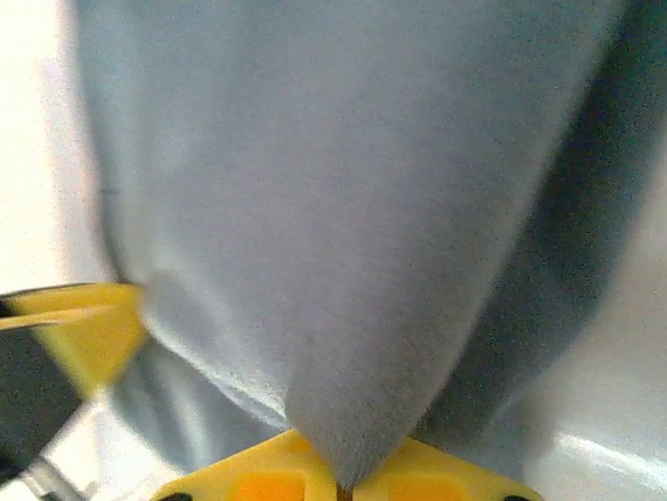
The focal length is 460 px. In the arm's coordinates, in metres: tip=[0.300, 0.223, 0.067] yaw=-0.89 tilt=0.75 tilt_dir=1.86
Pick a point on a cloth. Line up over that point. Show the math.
Cloth: pixel (370, 201)
Where the gripper would land: (443, 384)
Gap right in the image ≈ -0.014 m
Gap up in the image ≈ 0.048 m
Image right, in the arm's axes = (cos(yaw), sin(yaw)) = (cos(-0.89), sin(-0.89)) = (0.629, -0.777)
Image up, in the arm's axes = (-sin(yaw), cos(yaw)) = (0.777, 0.629)
Move = gap right × image right + gap up × image up = -0.014 × (0.629, -0.777) + 0.048 × (0.777, 0.629) = (0.028, 0.041) m
Goal = tip + move = (0.300, 0.223) + (0.028, 0.041) = (0.328, 0.264) m
Distance to move = √(0.028² + 0.041²) = 0.050 m
Lined up to begin with (within 0.02 m)? 0.050 ≥ 0.02, so no
